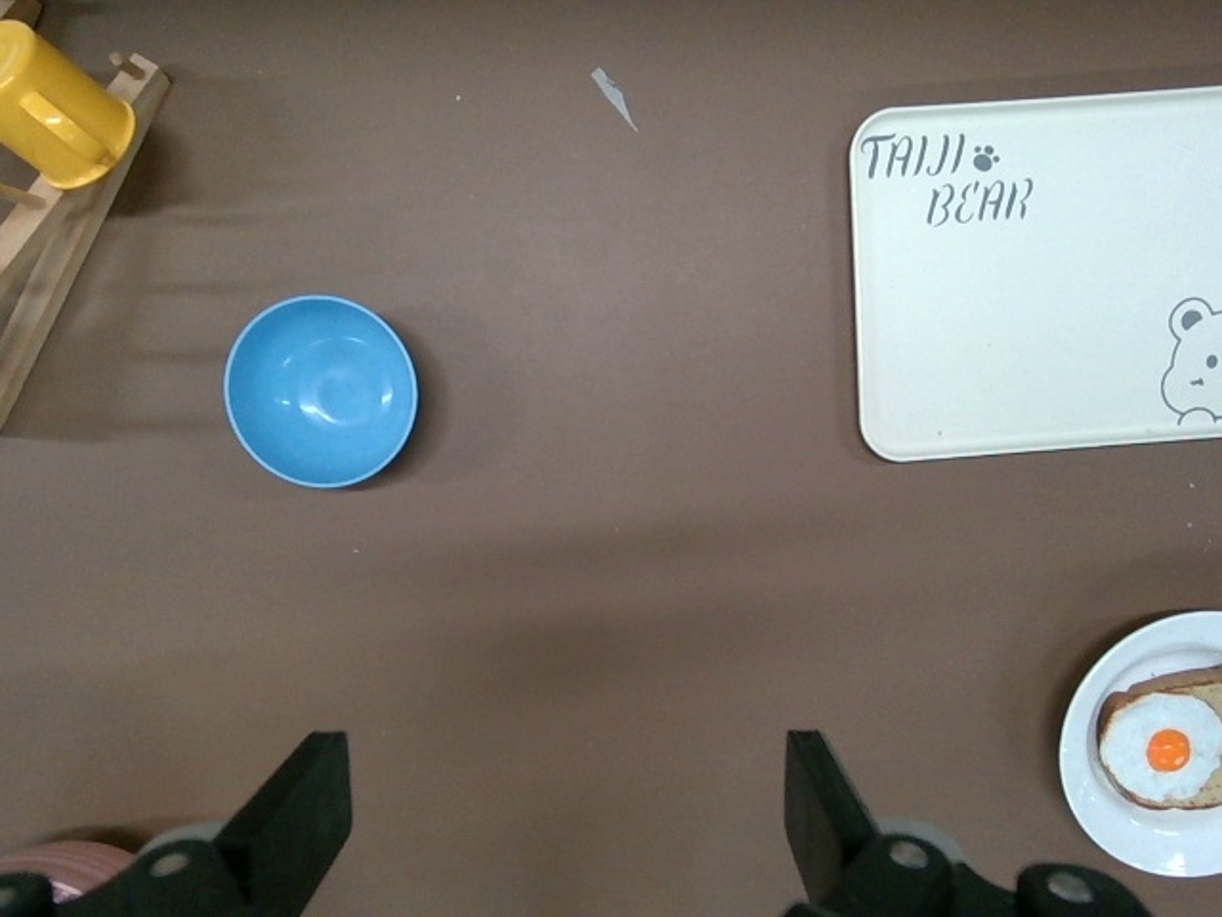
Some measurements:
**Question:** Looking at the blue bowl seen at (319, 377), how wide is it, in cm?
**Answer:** Probably around 13.1 centimeters.

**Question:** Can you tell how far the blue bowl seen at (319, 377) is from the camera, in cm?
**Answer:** The camera is 55.1 centimeters from the blue bowl seen at (319, 377).

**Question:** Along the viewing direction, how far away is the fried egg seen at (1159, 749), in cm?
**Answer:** Its depth is about 59.0 centimeters.

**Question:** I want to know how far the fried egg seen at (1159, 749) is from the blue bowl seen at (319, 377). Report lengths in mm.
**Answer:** Close to 722 millimeters.

